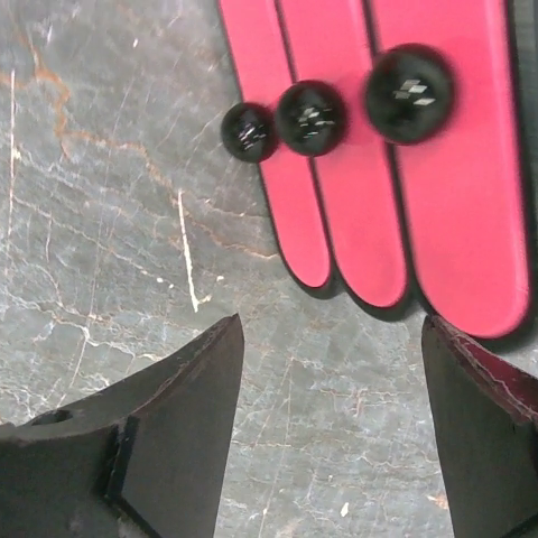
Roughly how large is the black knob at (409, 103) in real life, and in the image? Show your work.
Physical size ≈ 3.0 cm
Edge pixels: (404, 45), (413, 144)
Size in pixels = √((413 − 404)² + (144 − 45)²) = 99 px
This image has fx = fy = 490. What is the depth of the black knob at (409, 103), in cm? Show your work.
Depth = focal length × physical size ÷ size in pixels = 490 × 3.0 ÷ 99 = 14.8 cm
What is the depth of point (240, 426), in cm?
30.5
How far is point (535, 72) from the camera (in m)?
0.135
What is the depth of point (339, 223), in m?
0.232
